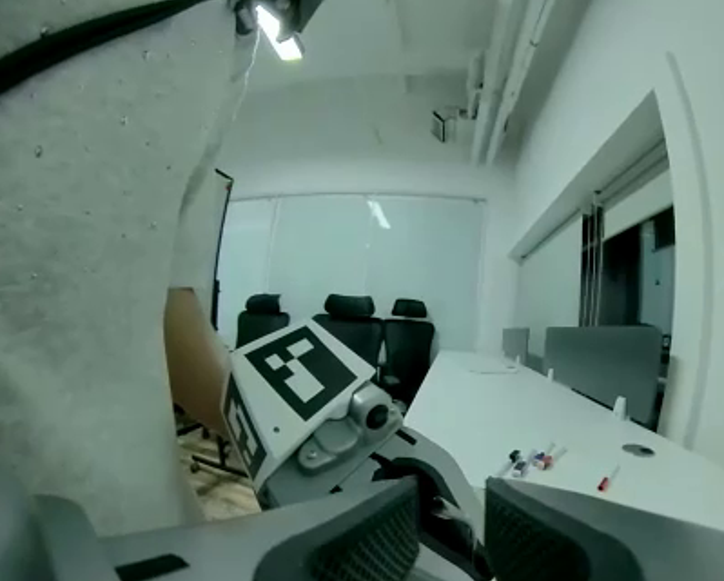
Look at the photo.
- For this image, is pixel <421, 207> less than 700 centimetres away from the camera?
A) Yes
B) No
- A
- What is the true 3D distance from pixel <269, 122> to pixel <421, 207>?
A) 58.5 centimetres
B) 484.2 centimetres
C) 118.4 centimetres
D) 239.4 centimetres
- D
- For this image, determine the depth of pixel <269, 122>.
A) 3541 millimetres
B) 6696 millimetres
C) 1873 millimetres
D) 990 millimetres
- A
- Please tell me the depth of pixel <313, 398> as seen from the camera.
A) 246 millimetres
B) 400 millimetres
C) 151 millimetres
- C
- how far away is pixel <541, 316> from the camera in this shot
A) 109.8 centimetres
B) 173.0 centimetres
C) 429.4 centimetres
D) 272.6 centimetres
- B
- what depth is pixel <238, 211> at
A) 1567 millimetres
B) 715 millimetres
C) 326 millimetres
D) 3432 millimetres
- D
